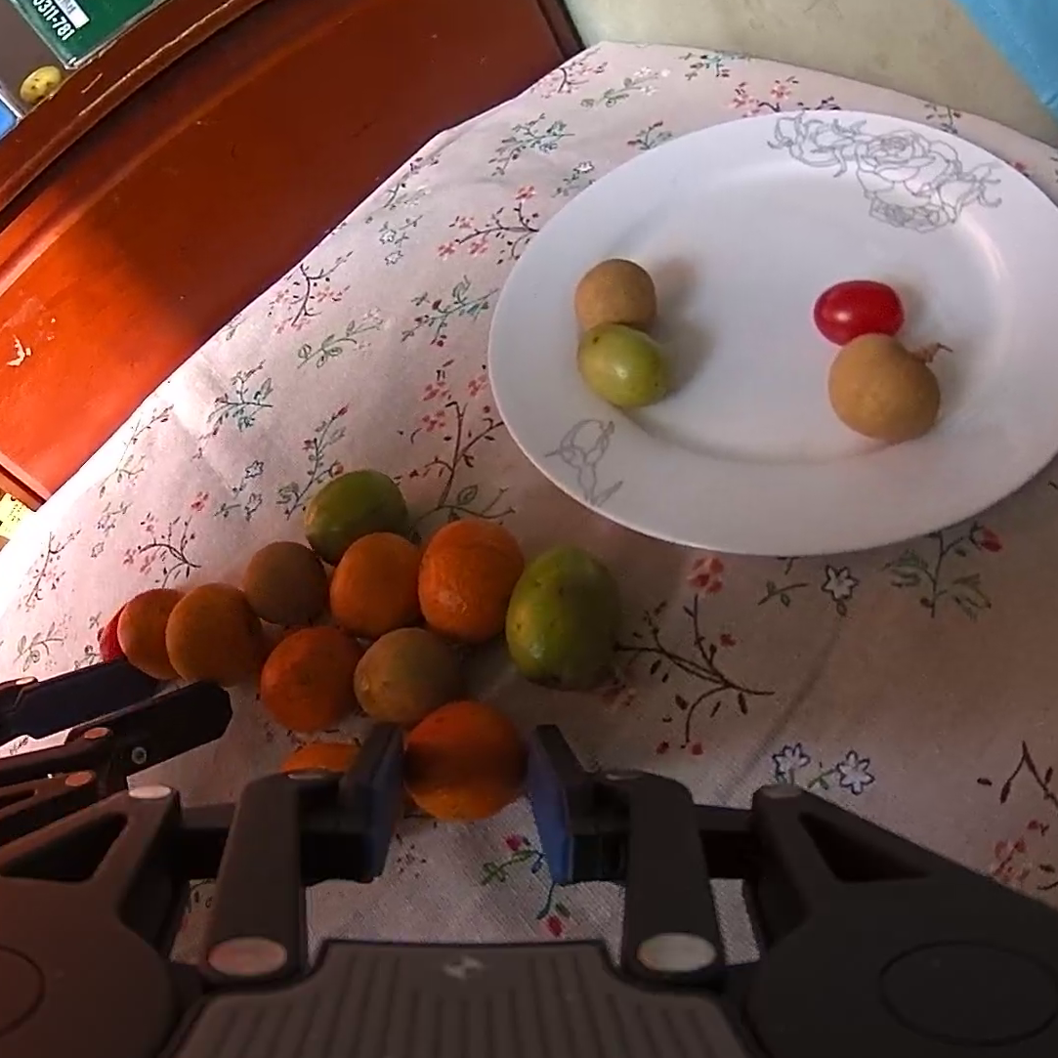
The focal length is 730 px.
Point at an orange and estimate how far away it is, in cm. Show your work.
Position in the image: (473, 561)
Endpoints: (448, 637), (486, 521)
Size in the image = √((486 − 448)² + (637 − 521)²) = 122 px
Actual size ≈ 3.2 cm
Distance = focal length × actual size / size in the image = 730 × 3.2 / 122 = 19.1 cm
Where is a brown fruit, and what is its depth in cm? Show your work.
Position in the image: (213, 626)
Endpoints: (201, 586), (226, 686)
Size in the image = √((226 − 201)² + (686 − 586)²) = 103 px
Actual size ≈ 3.2 cm
Distance = focal length × actual size / size in the image = 730 × 3.2 / 103 = 22.7 cm
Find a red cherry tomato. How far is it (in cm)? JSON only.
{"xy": [853, 309], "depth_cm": 17.0}
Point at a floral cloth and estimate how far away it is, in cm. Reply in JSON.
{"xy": [1027, 689], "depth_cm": 12.4}
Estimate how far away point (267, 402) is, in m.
0.316
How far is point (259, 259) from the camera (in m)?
0.374
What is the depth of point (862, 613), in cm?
15.3
